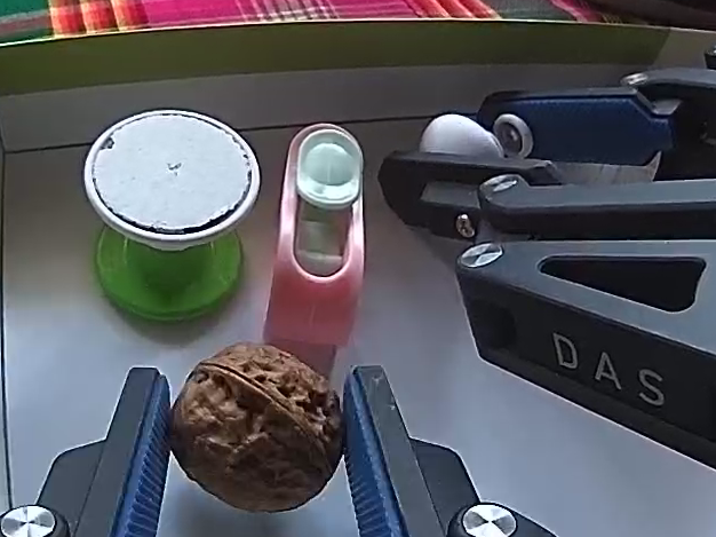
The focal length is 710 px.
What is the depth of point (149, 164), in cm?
13.6
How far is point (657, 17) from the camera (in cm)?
26.0
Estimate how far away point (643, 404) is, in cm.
7.9
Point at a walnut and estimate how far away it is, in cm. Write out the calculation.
Position in the image: (255, 425)
Edge pixels: (183, 385), (333, 471)
Span in pixels = √((333 − 183)² + (471 − 385)²) = 173 px
Actual span ≈ 2.9 cm
Distance = focal length × actual span ÷ span in pixels = 710 × 2.9 ÷ 173 = 11.9 cm
